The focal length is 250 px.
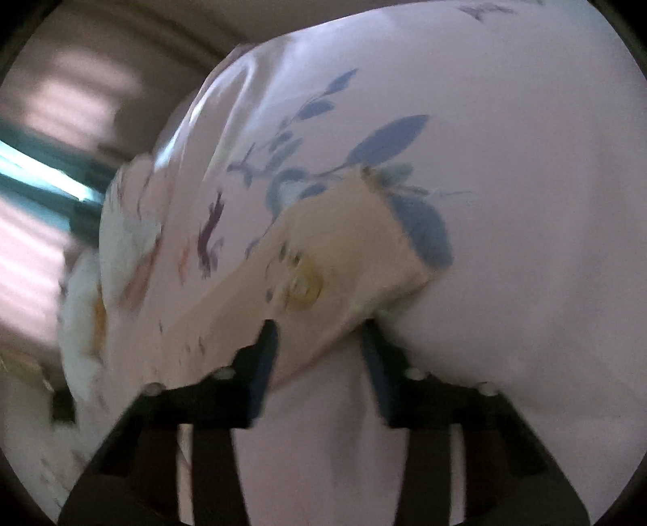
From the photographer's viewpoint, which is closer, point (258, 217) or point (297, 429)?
point (297, 429)

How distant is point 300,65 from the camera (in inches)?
9.69

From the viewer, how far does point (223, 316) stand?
0.186 meters

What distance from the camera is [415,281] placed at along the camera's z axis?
0.107m

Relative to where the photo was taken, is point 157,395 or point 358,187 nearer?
point 157,395

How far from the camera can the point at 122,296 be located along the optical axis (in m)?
0.330

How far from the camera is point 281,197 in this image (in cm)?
18.3

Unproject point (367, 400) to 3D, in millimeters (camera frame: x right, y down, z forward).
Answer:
(21, 67, 109)

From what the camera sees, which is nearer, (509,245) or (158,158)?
(509,245)

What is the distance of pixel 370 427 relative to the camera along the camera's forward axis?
0.102 meters

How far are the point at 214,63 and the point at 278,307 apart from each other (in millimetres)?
1300

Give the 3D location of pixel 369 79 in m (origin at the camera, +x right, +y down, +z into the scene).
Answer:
(0.038, -0.155, 0.164)

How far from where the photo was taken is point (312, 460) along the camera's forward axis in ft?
0.352

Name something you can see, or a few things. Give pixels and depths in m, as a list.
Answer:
- leaf-printed sheet (526, 162): 0.081 m

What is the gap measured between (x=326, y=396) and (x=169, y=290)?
26.5 centimetres

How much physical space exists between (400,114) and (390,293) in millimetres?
115

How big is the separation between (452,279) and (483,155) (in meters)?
0.065

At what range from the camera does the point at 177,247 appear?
11.75 inches
